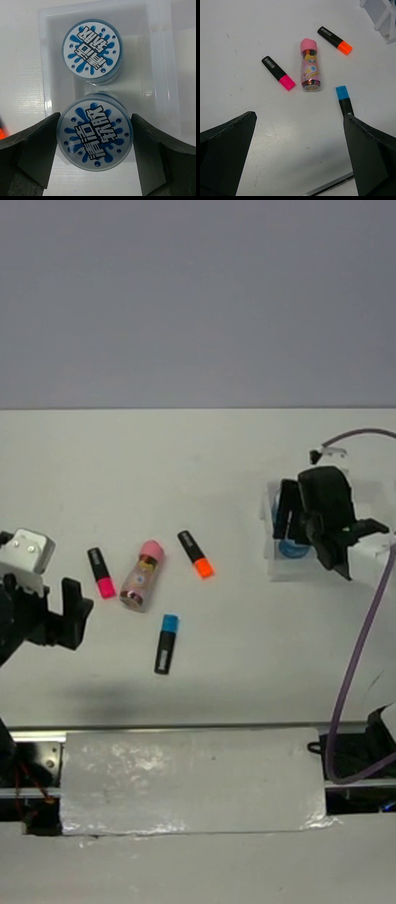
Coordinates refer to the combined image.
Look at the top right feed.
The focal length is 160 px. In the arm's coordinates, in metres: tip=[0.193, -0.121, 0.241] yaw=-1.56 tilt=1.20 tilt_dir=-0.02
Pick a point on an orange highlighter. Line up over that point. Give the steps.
Orange highlighter: pixel (334, 39)
Spot straight below the gripper: (295, 136)
Error right in the picture ≈ 0.099 m
Error up in the picture ≈ 0.250 m
Picture right, in the arm's axes = (cos(yaw), sin(yaw)) = (cos(-1.56), sin(-1.56)) = (0.011, -1.000)
Picture up, in the arm's axes = (-sin(yaw), cos(yaw)) = (1.000, 0.011)
Move = error right · picture right + error up · picture up = 0.099 · (0.011, -1.000) + 0.250 · (1.000, 0.011) = (0.251, -0.096) m
Goal = tip + move = (0.193, -0.121) + (0.251, -0.096) = (0.444, -0.217) m
Length of the move = √(0.251² + (-0.096)²) = 0.269 m
Lined up already (within 0.02 m)? 0.269 ≥ 0.02, so no
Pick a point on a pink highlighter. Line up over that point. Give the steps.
Pink highlighter: pixel (278, 73)
Spot straight below the gripper: (295, 136)
Error right in the picture ≈ -0.044 m
Error up in the picture ≈ 0.148 m
Picture right, in the arm's axes = (cos(yaw), sin(yaw)) = (cos(-1.56), sin(-1.56)) = (0.011, -1.000)
Picture up, in the arm's axes = (-sin(yaw), cos(yaw)) = (1.000, 0.011)
Move = error right · picture right + error up · picture up = -0.044 · (0.011, -1.000) + 0.148 · (1.000, 0.011) = (0.148, 0.046) m
Goal = tip + move = (0.193, -0.121) + (0.148, 0.046) = (0.341, -0.075) m
Length of the move = √(0.148² + 0.046²) = 0.155 m
Lined up already (within 0.02 m)? 0.155 ≥ 0.02, so no
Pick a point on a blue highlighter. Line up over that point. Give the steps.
Blue highlighter: pixel (343, 99)
Spot straight below the gripper: (295, 136)
Error right in the picture ≈ 0.113 m
Error up in the picture ≈ 0.086 m
Picture right, in the arm's axes = (cos(yaw), sin(yaw)) = (cos(-1.56), sin(-1.56)) = (0.011, -1.000)
Picture up, in the arm's axes = (-sin(yaw), cos(yaw)) = (1.000, 0.011)
Move = error right · picture right + error up · picture up = 0.113 · (0.011, -1.000) + 0.086 · (1.000, 0.011) = (0.087, -0.112) m
Goal = tip + move = (0.193, -0.121) + (0.087, -0.112) = (0.280, -0.233) m
Length of the move = √(0.087² + (-0.112)²) = 0.142 m
Lined up already (within 0.02 m)? 0.142 ≥ 0.02, so no
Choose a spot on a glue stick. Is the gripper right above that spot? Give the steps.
Glue stick: pixel (309, 65)
Spot straight below the gripper: (295, 136)
Error right in the picture ≈ 0.028 m
Error up in the picture ≈ 0.156 m
Picture right, in the arm's axes = (cos(yaw), sin(yaw)) = (cos(-1.56), sin(-1.56)) = (0.011, -1.000)
Picture up, in the arm's axes = (-sin(yaw), cos(yaw)) = (1.000, 0.011)
Move = error right · picture right + error up · picture up = 0.028 · (0.011, -1.000) + 0.156 · (1.000, 0.011) = (0.156, -0.026) m
Goal = tip + move = (0.193, -0.121) + (0.156, -0.026) = (0.349, -0.147) m
Length of the move = √(0.156² + (-0.026)²) = 0.158 m
Lined up (within 0.02 m)? 0.158 ≥ 0.02, so no
